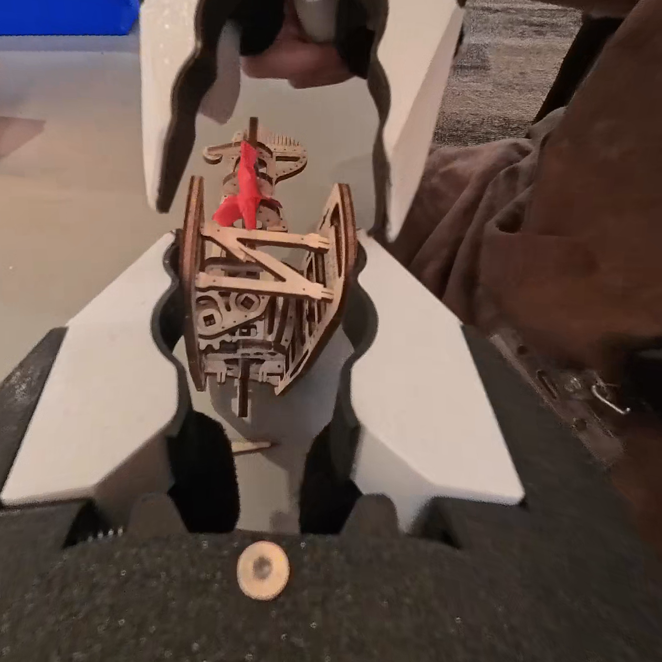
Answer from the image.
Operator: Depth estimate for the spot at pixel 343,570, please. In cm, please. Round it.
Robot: 5 cm
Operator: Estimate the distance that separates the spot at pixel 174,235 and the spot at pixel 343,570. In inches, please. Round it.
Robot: 4 in
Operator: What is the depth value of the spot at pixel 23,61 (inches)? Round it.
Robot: 13 in
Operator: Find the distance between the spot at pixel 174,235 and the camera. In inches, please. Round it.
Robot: 5 in
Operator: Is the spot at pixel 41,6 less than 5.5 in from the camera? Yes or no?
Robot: no
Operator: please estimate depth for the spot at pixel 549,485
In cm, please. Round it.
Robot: 7 cm
